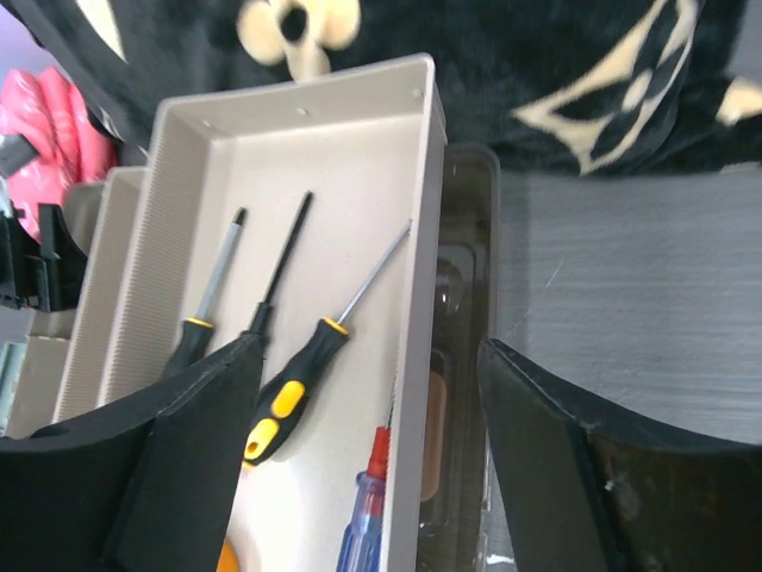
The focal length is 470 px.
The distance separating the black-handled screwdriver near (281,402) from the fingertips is 9.7cm.
